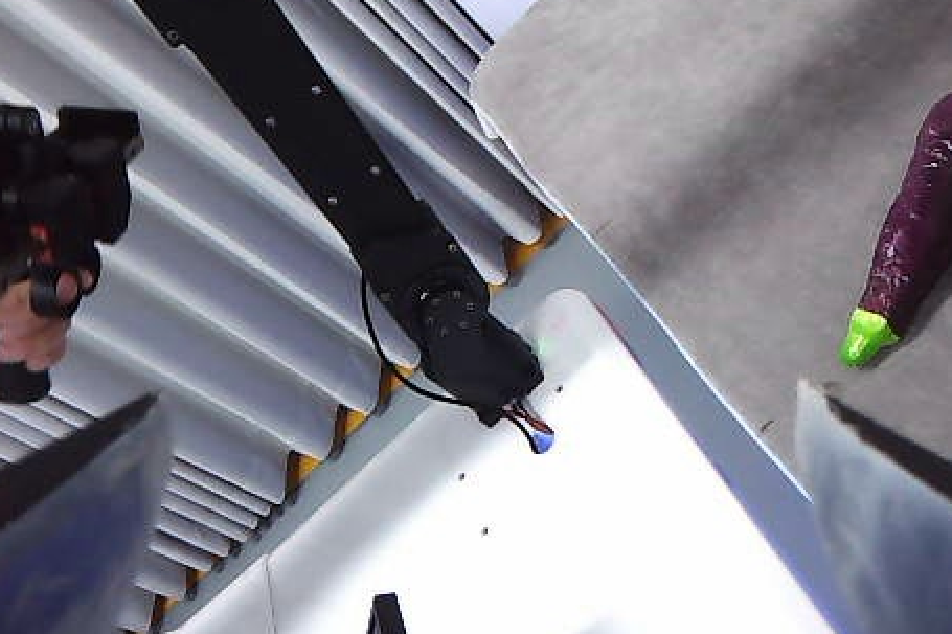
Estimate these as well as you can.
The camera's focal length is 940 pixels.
(1) What distance along the pointing axis separates the jaws from the eggplant at (x=934, y=212)?
Solution: about 13.7 in
(2) can u tell if the eggplant at (x=934, y=212) is left or right of gripper
Solution: right
